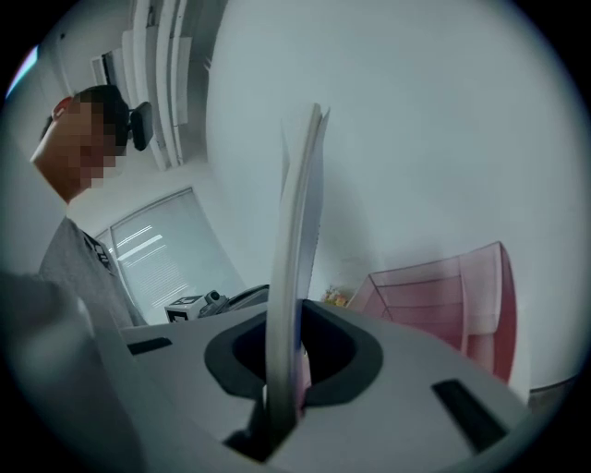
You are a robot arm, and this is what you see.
For my depth test, please say which of the surface at <332, 270> and the surface at <180, 262> is the farther object.
A: the surface at <332, 270>
B: the surface at <180, 262>
Answer: B: the surface at <180, 262>
Less than 7.2 inches from the camera: is that where the surface at <406, 163> is?
A: No
B: Yes
Answer: A: No
How far off is the surface at <383, 195> from whoever took this picture?
A: 6 inches
B: 12 inches
Answer: B: 12 inches
How long would a straight line from the surface at <383, 195> to the surface at <200, 222> be?
A: 34 inches
B: 57 inches
Answer: B: 57 inches
farther from camera: the surface at <322, 294> or the surface at <204, 261>?
A: the surface at <204, 261>
B: the surface at <322, 294>
Answer: A: the surface at <204, 261>
